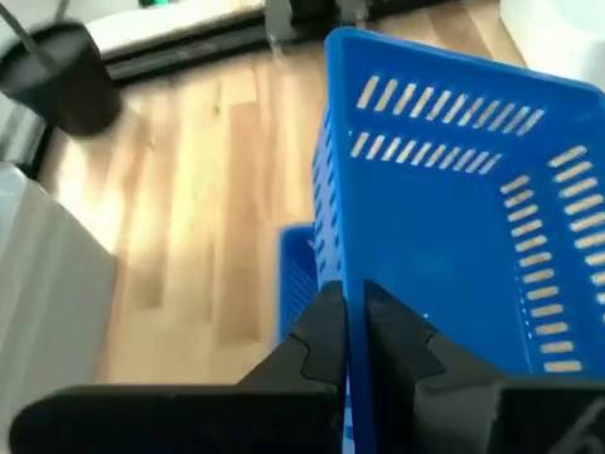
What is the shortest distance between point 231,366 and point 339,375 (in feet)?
0.929

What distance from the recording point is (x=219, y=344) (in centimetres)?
33.5

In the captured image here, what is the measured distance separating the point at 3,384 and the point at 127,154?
29.8 centimetres

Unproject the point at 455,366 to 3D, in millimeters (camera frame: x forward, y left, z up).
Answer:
(62, -24, -21)

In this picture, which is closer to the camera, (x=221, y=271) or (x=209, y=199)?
(x=221, y=271)

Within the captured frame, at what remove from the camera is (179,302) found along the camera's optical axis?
0.366 metres

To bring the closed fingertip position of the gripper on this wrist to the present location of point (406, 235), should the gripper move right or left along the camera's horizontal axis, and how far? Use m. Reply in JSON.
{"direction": "right", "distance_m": 0.034}

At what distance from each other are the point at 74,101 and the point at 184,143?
13.1cm

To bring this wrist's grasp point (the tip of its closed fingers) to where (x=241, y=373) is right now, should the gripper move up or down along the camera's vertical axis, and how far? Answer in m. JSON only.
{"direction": "down", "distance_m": 0.094}

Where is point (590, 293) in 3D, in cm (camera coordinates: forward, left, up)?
(16.2, -11.9, -2.7)

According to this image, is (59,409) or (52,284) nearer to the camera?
(59,409)

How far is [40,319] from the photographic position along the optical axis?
0.970 ft

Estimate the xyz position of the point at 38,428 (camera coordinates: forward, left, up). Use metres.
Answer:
(0.036, 0.023, -0.018)

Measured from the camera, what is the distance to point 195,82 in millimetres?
536

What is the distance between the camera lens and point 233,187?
42.3 cm

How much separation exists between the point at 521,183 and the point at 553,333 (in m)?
0.075

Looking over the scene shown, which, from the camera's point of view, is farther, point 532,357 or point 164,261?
point 164,261

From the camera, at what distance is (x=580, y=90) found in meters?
0.165

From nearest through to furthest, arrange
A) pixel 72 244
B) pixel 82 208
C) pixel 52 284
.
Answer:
pixel 52 284 < pixel 72 244 < pixel 82 208

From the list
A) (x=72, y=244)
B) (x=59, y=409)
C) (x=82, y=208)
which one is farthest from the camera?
(x=82, y=208)

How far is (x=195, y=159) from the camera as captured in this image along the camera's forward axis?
1.505ft

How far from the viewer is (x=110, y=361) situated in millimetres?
352

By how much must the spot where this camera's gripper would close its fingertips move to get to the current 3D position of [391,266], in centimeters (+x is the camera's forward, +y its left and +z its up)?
(6.8, -2.5, 0.3)

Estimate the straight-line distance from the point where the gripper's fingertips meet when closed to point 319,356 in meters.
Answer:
0.045

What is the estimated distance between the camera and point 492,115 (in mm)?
179

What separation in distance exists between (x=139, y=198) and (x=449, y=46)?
0.385 m

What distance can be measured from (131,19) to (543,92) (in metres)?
0.655
